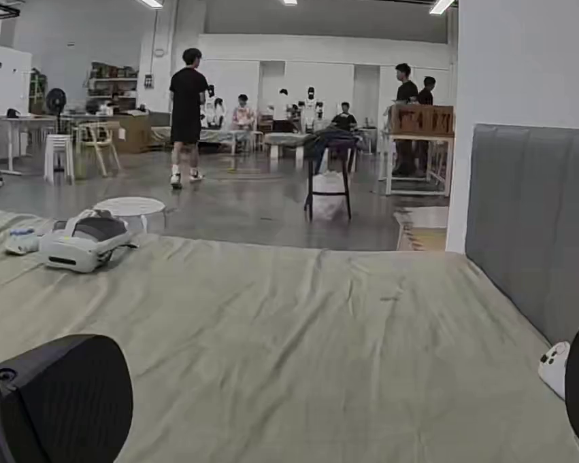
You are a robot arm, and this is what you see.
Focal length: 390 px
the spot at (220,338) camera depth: 0.657 metres
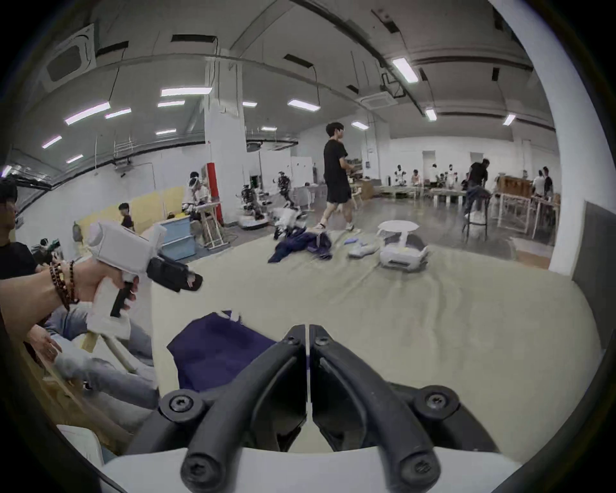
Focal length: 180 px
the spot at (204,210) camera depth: 2.904 metres
